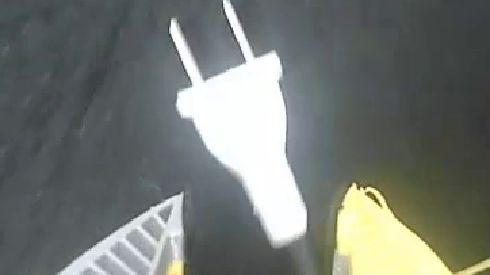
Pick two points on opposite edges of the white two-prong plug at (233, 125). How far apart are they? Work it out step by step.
Physical size ≈ 2.0 cm
Edge pixels: (198, 132), (286, 116)
Size in the image = √((286 − 198)² + (132 − 116)²) = 89 px
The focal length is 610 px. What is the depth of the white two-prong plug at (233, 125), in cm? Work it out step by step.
Distance = focal length × physical size ÷ size in the image = 610 × 2.0 ÷ 89 = 13.7 cm
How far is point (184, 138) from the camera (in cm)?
13.4
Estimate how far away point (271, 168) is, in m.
0.14
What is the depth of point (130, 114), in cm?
13.3
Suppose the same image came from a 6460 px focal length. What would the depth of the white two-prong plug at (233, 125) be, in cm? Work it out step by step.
Distance = focal length × physical size ÷ size in the image = 6460 × 2.0 ÷ 89 = 145.2 cm
